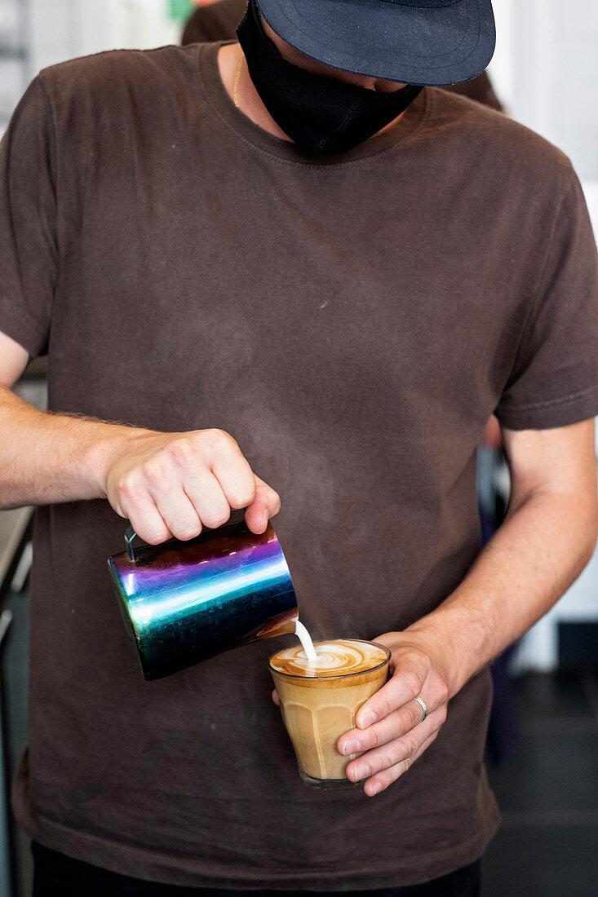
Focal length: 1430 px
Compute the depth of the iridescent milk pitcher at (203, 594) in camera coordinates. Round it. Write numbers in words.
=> eighty-nine centimetres
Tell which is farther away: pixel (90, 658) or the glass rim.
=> pixel (90, 658)
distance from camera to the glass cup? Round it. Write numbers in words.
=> ninety-one centimetres
